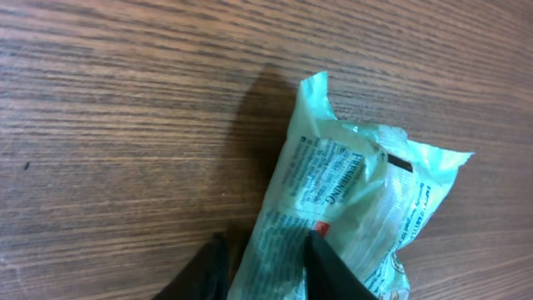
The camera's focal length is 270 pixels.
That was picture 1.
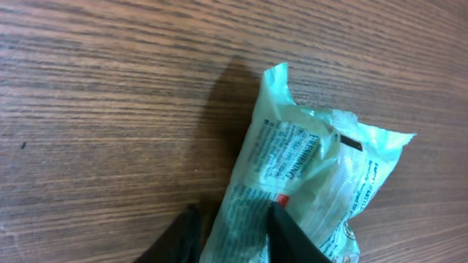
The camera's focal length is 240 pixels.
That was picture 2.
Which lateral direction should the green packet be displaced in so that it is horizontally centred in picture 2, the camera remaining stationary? left
